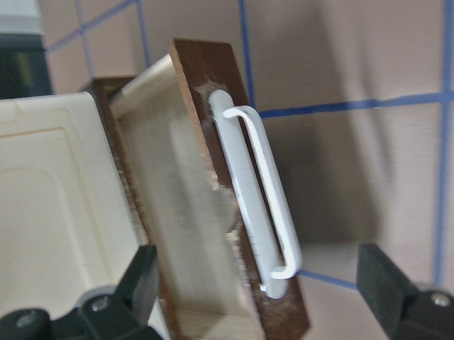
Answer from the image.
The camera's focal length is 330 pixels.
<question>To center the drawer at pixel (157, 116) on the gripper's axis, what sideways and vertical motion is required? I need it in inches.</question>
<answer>Left 4.0 in, up 2.0 in.</answer>
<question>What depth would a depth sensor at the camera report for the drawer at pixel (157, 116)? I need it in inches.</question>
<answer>14.9 in.</answer>
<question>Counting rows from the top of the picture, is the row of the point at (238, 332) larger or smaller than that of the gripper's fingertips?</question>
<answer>Larger.</answer>
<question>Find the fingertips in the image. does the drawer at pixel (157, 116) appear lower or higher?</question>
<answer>Higher.</answer>
